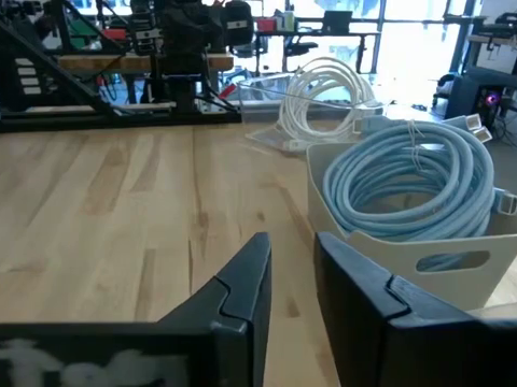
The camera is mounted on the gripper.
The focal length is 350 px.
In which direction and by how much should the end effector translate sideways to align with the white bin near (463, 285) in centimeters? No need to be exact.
14 centimetres to the right
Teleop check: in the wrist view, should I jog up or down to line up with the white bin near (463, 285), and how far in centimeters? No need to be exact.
10 centimetres down
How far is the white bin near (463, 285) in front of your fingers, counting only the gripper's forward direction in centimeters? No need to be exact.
13 centimetres
